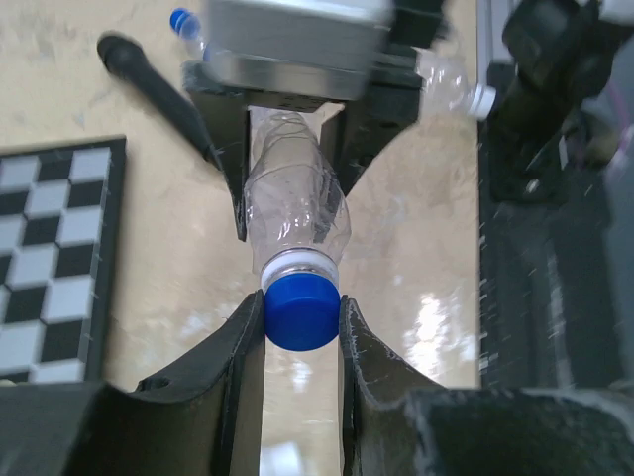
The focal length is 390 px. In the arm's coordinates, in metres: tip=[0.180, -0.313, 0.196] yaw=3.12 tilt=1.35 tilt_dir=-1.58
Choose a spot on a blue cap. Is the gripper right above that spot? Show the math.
Blue cap: at (302, 301)
Where the gripper would land: (302, 304)
Gap right in the image: about 0.002 m
Gap up in the image: about -0.004 m
Image right, in the arm's axes = (cos(yaw), sin(yaw)) = (cos(3.12), sin(3.12)) = (-1.000, 0.022)
Image up, in the arm's axes = (-sin(yaw), cos(yaw)) = (-0.022, -1.000)
Move = gap right * image right + gap up * image up = 0.002 * (-1.000, 0.022) + (-0.004) * (-0.022, -1.000) = (-0.002, 0.004) m
New position = tip + move = (0.180, -0.313) + (-0.002, 0.004) = (0.178, -0.309) m
Distance to move = sqrt((-0.002)^2 + 0.004^2) = 0.004 m
Lined up (within 0.02 m)? 0.004 < 0.02, so yes
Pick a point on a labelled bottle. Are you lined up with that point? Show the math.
Labelled bottle: at (298, 220)
Where the gripper would land: (302, 304)
Gap right in the image: about -0.002 m
Gap up in the image: about 0.036 m
Image right, in the arm's axes = (cos(yaw), sin(yaw)) = (cos(3.12), sin(3.12)) = (-1.000, 0.022)
Image up, in the arm's axes = (-sin(yaw), cos(yaw)) = (-0.022, -1.000)
Move = gap right * image right + gap up * image up = -0.002 * (-1.000, 0.022) + 0.036 * (-0.022, -1.000) = (0.001, -0.036) m
New position = tip + move = (0.180, -0.313) + (0.001, -0.036) = (0.181, -0.349) m
Distance to move = sqrt(0.001^2 + (-0.036)^2) = 0.036 m
Lined up (within 0.02 m)? 0.036 >= 0.02, so no
